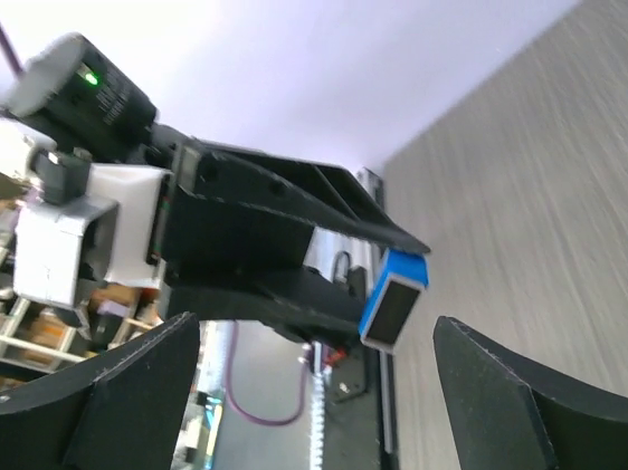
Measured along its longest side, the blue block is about 49 millimeters.
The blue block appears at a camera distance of 200 millimeters.
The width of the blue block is 20 millimeters.
